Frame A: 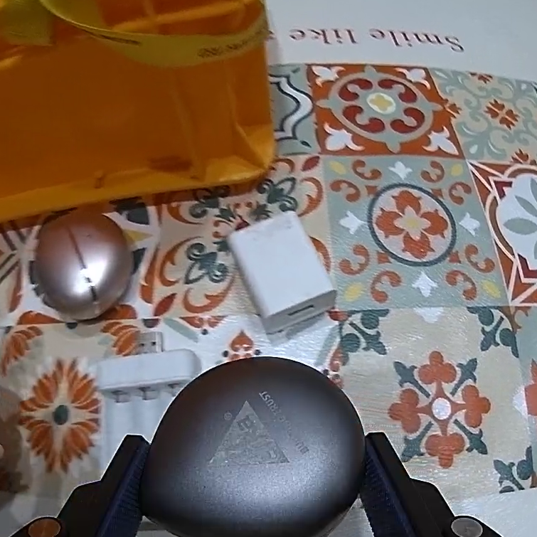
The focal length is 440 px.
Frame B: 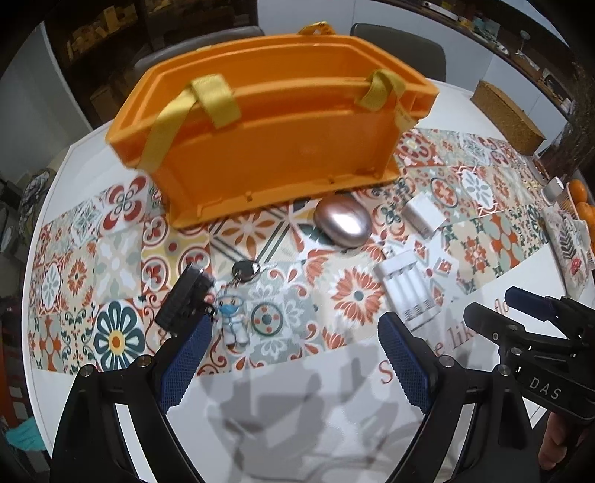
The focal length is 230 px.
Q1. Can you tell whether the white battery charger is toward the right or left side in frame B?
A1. right

